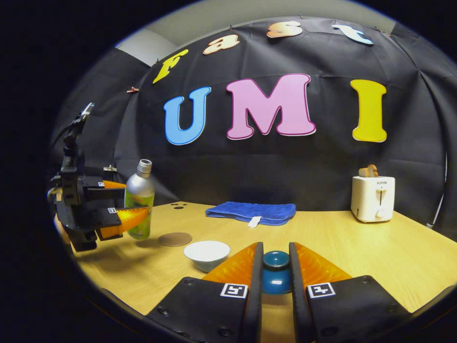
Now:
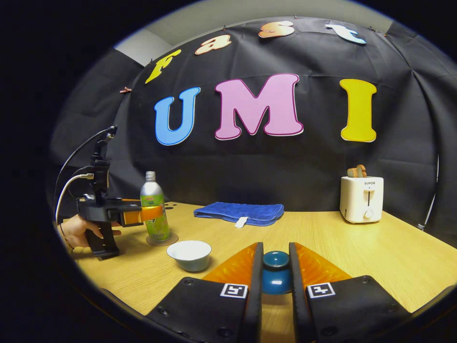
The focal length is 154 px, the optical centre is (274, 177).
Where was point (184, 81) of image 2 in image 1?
[193, 80]
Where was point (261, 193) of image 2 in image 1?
[273, 192]
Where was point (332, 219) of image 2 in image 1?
[344, 219]
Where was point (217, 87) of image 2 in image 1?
[228, 87]
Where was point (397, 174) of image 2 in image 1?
[408, 174]
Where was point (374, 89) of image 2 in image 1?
[384, 89]
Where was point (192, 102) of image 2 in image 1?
[202, 102]
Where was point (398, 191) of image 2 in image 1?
[408, 191]
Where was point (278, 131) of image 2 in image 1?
[291, 131]
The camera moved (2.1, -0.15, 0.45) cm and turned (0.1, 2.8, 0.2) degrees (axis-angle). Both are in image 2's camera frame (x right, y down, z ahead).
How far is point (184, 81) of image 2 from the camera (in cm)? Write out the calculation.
Match in image 1: (193, 80)
Lens distortion: too large to triangulate
Depth by eye ≈ 62.9 cm
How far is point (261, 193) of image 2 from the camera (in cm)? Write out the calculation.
Match in image 1: (273, 192)
Lens distortion: small
With the camera's turn undone = (273, 192) rotated by (-0.1, -2.8, -0.2) degrees = (266, 192)
Parallax in x = 266 − 261 = 5 px, too small to triangulate
Depth by eye ≈ 67.6 cm
